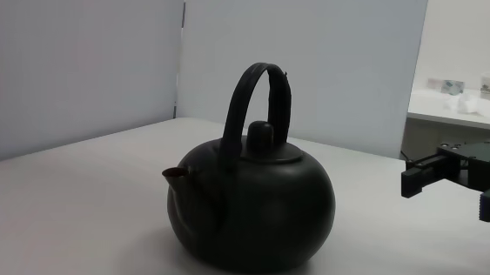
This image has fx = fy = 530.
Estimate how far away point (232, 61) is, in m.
0.903
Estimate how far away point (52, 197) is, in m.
0.513
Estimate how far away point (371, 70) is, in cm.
82.8
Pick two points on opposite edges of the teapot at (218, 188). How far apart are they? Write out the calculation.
Actual span: about 11.7 cm
Edges: (168, 210), (305, 153)
Apparent span = sqrt((305 - 168)^2 + (210 - 153)^2) = 148 px
